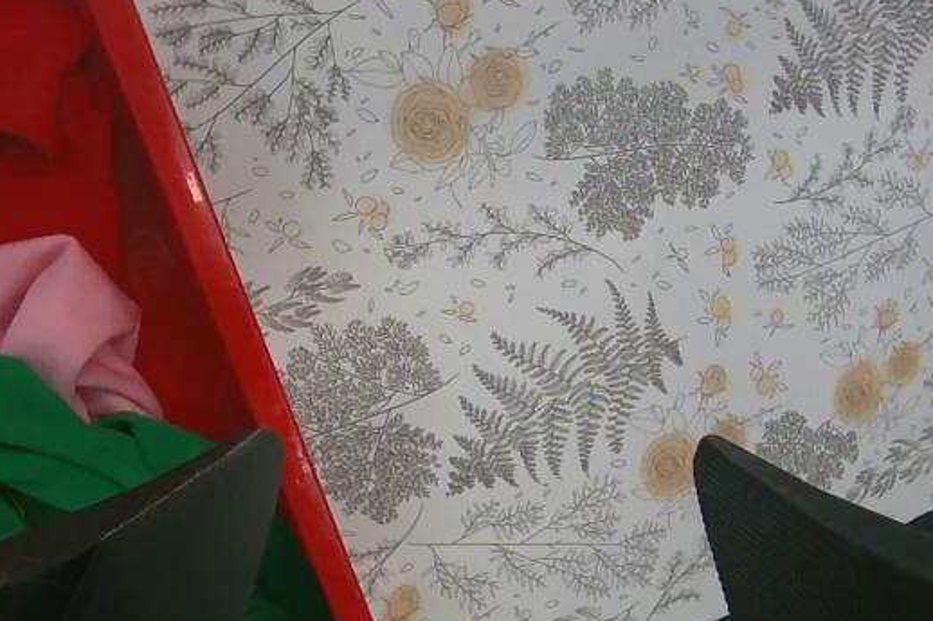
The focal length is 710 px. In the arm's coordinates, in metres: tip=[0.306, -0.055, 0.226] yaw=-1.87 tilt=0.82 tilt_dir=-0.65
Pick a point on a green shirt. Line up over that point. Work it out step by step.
Green shirt: pixel (17, 445)
Where the gripper would land: (335, 347)
Error right in the image ≈ -0.113 m
Error up in the image ≈ -0.018 m
Image right, in the arm's axes = (cos(yaw), sin(yaw)) = (cos(-1.87), sin(-1.87)) = (-0.295, -0.956)
Image up, in the arm's axes = (-sin(yaw), cos(yaw)) = (0.956, -0.295)
Move = error right * image right + error up * image up = -0.113 * (-0.295, -0.956) + (-0.018) * (0.956, -0.295) = (0.016, 0.113) m
Goal = tip + move = (0.306, -0.055) + (0.016, 0.113) = (0.322, 0.058) m
Distance to move = sqrt(0.016^2 + 0.113^2) = 0.114 m
Already lined up (within 0.02 m)? 0.114 >= 0.02, so no
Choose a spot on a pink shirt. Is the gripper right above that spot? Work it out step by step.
Pink shirt: pixel (35, 308)
Where the gripper would land: (335, 347)
Error right in the image ≈ -0.113 m
Error up in the image ≈ 0.023 m
Image right, in the arm's axes = (cos(yaw), sin(yaw)) = (cos(-1.87), sin(-1.87)) = (-0.295, -0.956)
Image up, in the arm's axes = (-sin(yaw), cos(yaw)) = (0.956, -0.295)
Move = error right * image right + error up * image up = -0.113 * (-0.295, -0.956) + 0.023 * (0.956, -0.295) = (0.055, 0.101) m
Goal = tip + move = (0.306, -0.055) + (0.055, 0.101) = (0.361, 0.046) m
Distance to move = sqrt(0.055^2 + 0.101^2) = 0.115 m
Lined up (within 0.02 m)? 0.115 >= 0.02, so no
